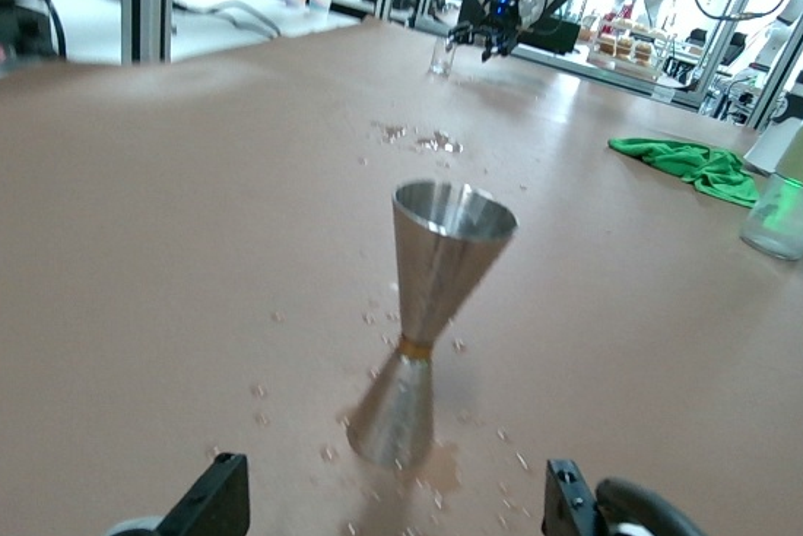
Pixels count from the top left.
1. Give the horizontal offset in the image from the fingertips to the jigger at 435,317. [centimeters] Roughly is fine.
right 1 cm
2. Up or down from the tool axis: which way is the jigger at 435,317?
up
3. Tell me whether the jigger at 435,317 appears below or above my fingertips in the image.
above
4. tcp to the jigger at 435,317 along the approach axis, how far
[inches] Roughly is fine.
2 in
